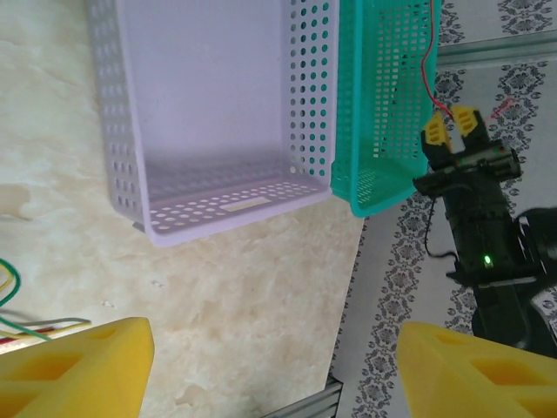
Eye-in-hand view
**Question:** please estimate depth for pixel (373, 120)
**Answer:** Its depth is about 62.9 cm.

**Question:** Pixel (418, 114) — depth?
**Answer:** Depth: 58.7 cm.

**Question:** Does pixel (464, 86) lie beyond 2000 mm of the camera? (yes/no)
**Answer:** No

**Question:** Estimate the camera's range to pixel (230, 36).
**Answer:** It's roughly 37.7 cm from the lens.

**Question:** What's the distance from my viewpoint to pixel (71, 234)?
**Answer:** Around 29.2 cm.

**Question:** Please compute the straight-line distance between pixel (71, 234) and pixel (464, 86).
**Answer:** Looks like 74.4 cm.

